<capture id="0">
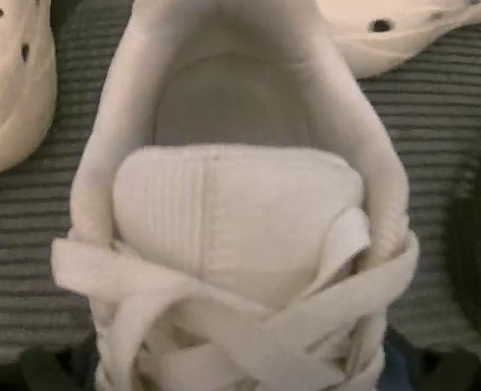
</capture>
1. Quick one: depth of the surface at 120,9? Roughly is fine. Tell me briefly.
13 inches or so.
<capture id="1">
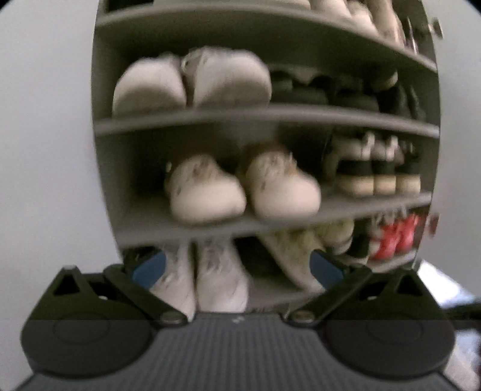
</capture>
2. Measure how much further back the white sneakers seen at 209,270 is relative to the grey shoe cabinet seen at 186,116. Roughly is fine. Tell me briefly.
By about 3 inches.
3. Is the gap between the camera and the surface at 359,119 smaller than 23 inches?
Yes
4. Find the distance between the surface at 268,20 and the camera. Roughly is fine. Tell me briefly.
Close to 11 inches.
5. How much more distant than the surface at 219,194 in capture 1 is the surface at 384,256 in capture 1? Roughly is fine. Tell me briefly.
That's about 6 inches.
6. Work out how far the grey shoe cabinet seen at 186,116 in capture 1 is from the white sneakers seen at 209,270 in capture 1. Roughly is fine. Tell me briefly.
Best guess: 10 inches.
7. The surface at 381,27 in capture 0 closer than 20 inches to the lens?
Yes
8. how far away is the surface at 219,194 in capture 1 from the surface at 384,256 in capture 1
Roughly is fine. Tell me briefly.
Straight line: 17 inches.
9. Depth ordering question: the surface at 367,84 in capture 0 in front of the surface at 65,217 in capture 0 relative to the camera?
No
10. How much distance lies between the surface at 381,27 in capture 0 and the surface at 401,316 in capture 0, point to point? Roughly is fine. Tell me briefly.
Estimated: 7 inches.
